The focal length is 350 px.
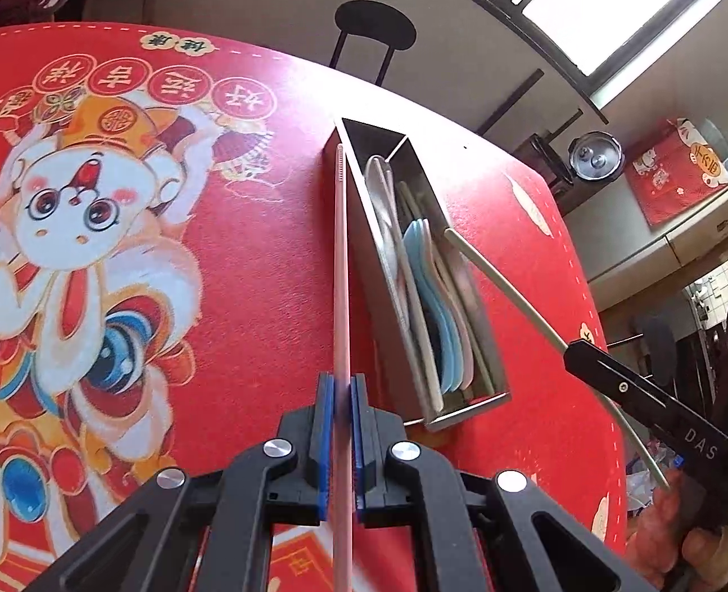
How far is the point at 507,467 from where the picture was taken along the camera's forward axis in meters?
0.275

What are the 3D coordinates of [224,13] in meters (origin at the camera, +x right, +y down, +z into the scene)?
(-0.419, -0.888, 0.749)

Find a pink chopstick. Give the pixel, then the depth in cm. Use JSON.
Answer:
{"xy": [340, 268], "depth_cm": 15.2}

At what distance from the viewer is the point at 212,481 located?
7.1 cm

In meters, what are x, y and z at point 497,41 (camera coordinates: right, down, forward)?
(0.506, -0.919, 0.943)

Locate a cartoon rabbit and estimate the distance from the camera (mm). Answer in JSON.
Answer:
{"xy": [78, 233], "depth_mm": 174}

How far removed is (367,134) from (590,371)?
291 mm

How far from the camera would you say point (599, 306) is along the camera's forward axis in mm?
1763

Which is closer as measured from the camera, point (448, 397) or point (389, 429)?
point (389, 429)

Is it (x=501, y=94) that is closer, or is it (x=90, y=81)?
(x=90, y=81)

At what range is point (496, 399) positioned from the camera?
24.3cm

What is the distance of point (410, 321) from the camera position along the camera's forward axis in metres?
0.273

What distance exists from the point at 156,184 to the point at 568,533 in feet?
0.964

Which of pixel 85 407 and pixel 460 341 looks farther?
pixel 460 341

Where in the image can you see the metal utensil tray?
(465,407)

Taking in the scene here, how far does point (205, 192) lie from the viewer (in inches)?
9.40

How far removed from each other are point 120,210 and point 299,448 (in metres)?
0.217

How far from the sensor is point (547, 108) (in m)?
1.226

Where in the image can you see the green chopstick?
(502, 281)

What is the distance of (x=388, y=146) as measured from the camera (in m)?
0.348

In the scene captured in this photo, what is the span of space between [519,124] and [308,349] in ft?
5.086
